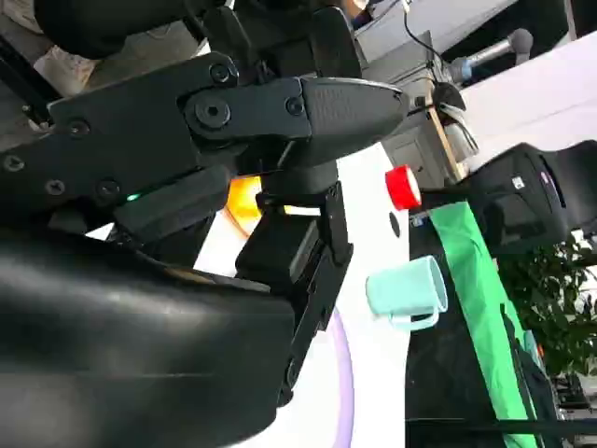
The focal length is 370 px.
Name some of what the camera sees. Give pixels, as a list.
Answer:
- mug (408, 290)

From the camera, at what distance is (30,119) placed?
0.803 m

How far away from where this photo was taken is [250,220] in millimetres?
318
